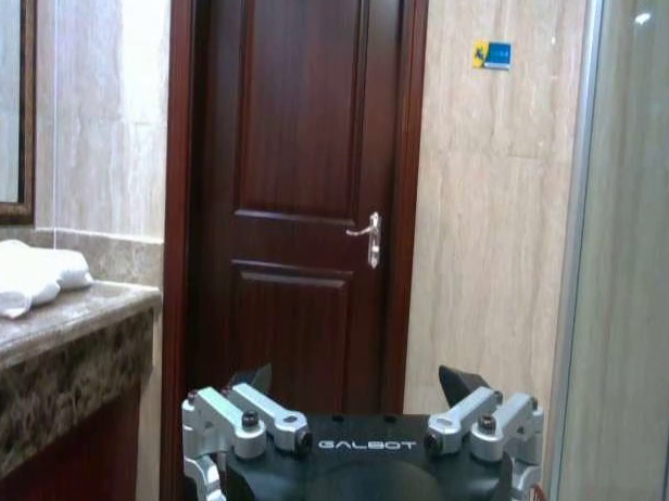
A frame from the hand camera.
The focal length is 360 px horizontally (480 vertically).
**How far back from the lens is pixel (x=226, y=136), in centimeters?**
about 127.5 cm

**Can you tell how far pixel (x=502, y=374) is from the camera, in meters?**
about 1.174 m

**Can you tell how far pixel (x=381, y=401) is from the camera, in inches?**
about 46.9 in

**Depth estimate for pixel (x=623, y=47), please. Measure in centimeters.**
about 110.9 cm

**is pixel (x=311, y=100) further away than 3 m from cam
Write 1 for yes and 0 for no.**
0

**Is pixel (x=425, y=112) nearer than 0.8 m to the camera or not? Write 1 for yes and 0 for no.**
0

